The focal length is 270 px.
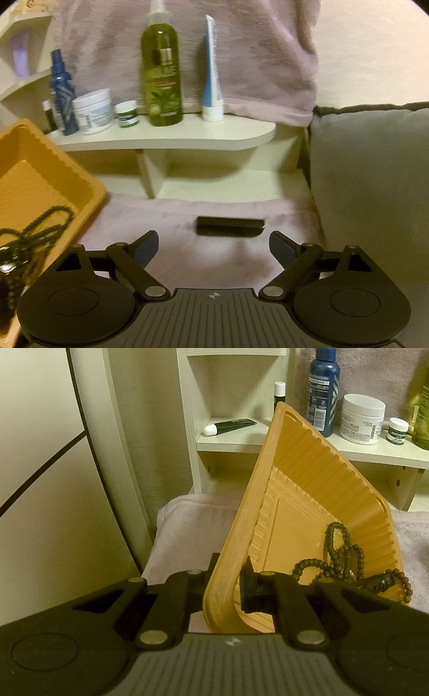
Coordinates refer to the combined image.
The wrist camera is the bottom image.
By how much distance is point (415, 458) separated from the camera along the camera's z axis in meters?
0.30

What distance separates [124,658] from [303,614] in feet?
0.16

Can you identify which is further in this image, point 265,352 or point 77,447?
point 77,447

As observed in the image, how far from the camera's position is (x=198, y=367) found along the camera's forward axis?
0.32 m

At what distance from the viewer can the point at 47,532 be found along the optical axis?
0.36 m

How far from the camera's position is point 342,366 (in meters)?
0.30

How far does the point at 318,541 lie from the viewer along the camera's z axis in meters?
0.29

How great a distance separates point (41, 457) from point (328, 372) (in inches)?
16.45

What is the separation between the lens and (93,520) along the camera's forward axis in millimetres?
483

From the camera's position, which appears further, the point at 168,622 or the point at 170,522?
the point at 170,522

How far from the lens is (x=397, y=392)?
0.30m

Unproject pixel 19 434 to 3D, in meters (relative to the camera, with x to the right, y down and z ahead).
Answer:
(-0.268, -0.111, 0.280)

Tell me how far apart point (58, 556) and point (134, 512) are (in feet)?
0.68

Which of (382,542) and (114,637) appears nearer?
(114,637)

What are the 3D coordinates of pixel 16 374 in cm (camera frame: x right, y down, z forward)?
(-26.9, -18.5, 24.4)

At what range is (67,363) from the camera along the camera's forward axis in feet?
1.09

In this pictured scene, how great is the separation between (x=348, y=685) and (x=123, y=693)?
46 mm
